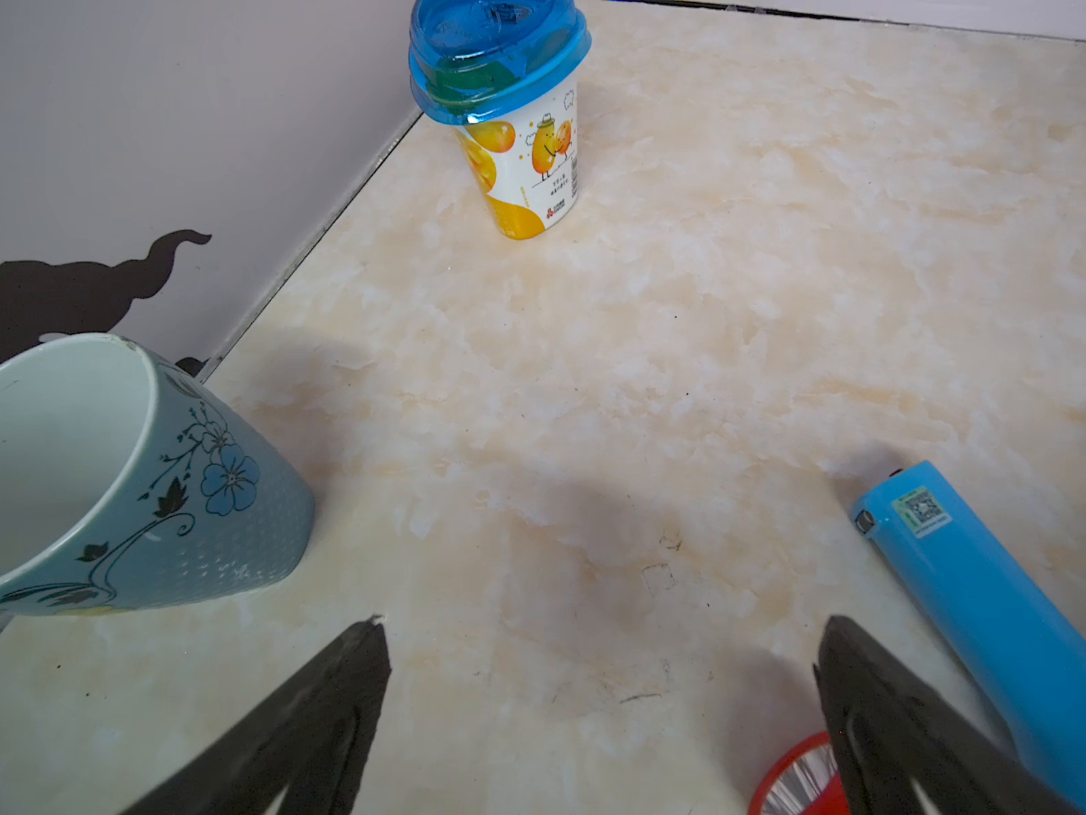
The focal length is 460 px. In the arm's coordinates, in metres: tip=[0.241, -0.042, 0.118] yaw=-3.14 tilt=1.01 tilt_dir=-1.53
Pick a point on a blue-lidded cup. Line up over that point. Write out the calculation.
Blue-lidded cup: pixel (495, 58)
Going straight down, the gripper lands at: (610, 667)
Offset right in the image ~ -0.046 m
Offset up in the image ~ 0.232 m
Image right, in the arm's axes = (cos(yaw), sin(yaw)) = (cos(-3.14), sin(-3.14)) = (-1.000, -0.002)
Image up, in the arm's axes = (-sin(yaw), cos(yaw)) = (0.002, -1.000)
Move = offset right * image right + offset up * image up = -0.046 * (-1.000, -0.002) + 0.232 * (0.002, -1.000) = (0.046, -0.232) m
Goal = tip + move = (0.241, -0.042) + (0.046, -0.232) = (0.287, -0.274) m
Length of the move = sqrt(0.046**2 + (-0.232)**2) = 0.237 m
Lined up already (within 0.02 m)? 0.237 >= 0.02, so no
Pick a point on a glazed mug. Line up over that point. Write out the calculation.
Glazed mug: pixel (115, 496)
Going straight down, the gripper lands at: (610, 667)
Offset right in the image ~ -0.138 m
Offset up in the image ~ 0.037 m
Image right, in the arm's axes = (cos(yaw), sin(yaw)) = (cos(-3.14), sin(-3.14)) = (-1.000, -0.002)
Image up, in the arm's axes = (-sin(yaw), cos(yaw)) = (0.002, -1.000)
Move = offset right * image right + offset up * image up = -0.138 * (-1.000, -0.002) + 0.037 * (0.002, -1.000) = (0.138, -0.037) m
Goal = tip + move = (0.241, -0.042) + (0.138, -0.037) = (0.379, -0.079) m
Length of the move = sqrt(0.138**2 + (-0.037)**2) = 0.143 m
Lined up already (within 0.02 m)? 0.143 >= 0.02, so no
